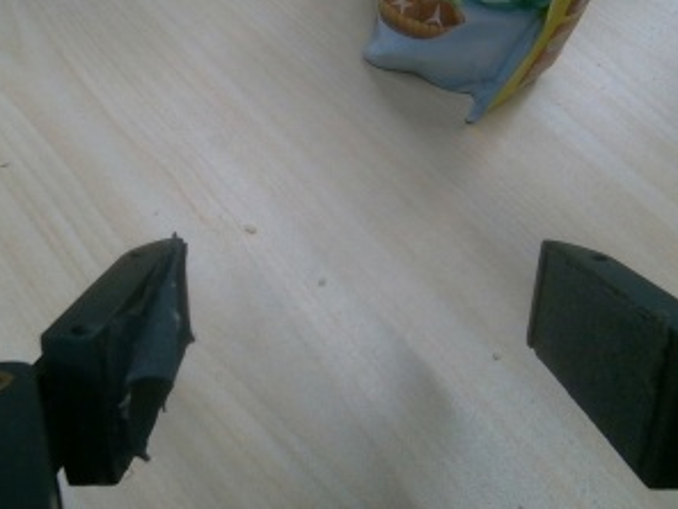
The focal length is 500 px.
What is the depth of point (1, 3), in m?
0.182
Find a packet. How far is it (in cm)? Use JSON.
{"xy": [477, 14], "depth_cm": 14.4}
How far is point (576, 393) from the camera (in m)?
0.088
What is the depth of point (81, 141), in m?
0.158
